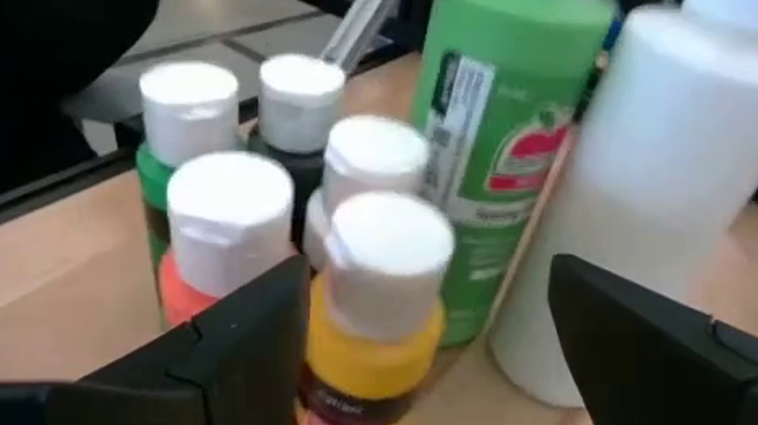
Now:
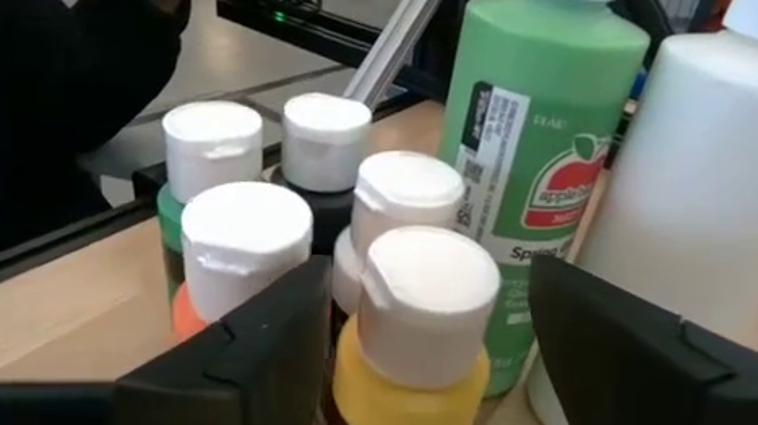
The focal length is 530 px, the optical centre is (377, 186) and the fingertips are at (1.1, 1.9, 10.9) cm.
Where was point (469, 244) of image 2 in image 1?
[430, 209]
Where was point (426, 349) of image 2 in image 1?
[384, 308]
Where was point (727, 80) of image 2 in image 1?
[682, 60]
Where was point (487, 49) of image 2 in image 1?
[456, 20]
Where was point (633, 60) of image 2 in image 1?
[597, 34]
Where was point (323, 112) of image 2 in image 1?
[298, 76]
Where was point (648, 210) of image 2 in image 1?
[605, 179]
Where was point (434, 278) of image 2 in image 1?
[394, 242]
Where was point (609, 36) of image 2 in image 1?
[575, 10]
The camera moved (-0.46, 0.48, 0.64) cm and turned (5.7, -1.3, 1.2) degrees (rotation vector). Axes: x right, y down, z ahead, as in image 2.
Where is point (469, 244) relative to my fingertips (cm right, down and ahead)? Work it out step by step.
Match in image 1: (430, 209)
Lens distortion: small
Without the rotation = (430, 209) rotated by (-5.7, 1.3, -1.2) degrees = (444, 261)
Disparity in x = 444 − 469 = -25 px
Pixels from centre = 444 − 377 = 67 px
Depth = (focal length × move right − pixels from centre × move ahead) ÷ disparity = (530 × (-0.46) − 67 × 0.64) ÷ (-25) = (-243.8 − 42.88) ÷ (-25) = -286.68 ÷ (-25) = 11.5 cm
Right of the camera = (x − centre x) × depth ÷ focal length = (469 − 377) × 11.5 ÷ 530 = 2.0 cm
Down from the camera = (y − centre y) × depth ÷ focal length = (244 − 186) × 11.5 ÷ 530 = 1.3 cm
From the fingertips = (right, down, depth) − fingertips = (2.0, 1.3, 11.5) − (1.1, 1.9, 10.9) = (0.9, -0.6, 0.6) cm
Between the fingers? maybe
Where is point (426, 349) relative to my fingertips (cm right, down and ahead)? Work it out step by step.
Match in image 1: (384, 308)
Lens distortion: small
Without the rotation = (384, 308) rotated by (-5.7, 1.3, -1.2) degrees = (400, 365)
Disparity in x = 400 − 426 = -26 px
Pixels from centre = 400 − 377 = 23 px
Depth = (focal length × move right − pixels from centre × move ahead) ÷ disparity = (530 × (-0.46) − 23 × 0.64) ÷ (-26) = (-243.8 − 14.72) ÷ (-26) = -258.52 ÷ (-26) = 9.9 cm
Right of the camera = (x − centre x) × depth ÷ focal length = (426 − 377) × 9.9 ÷ 530 = 0.9 cm
Down from the camera = (y − centre y) × depth ÷ focal length = (349 − 186) × 9.9 ÷ 530 = 3.0 cm
From the fingertips = (right, down, depth) − fingertips = (0.9, 3.0, 9.9) − (1.1, 1.9, 10.9) = (-0.2, 1.1, -1.0) cm
Between the fingers? yes
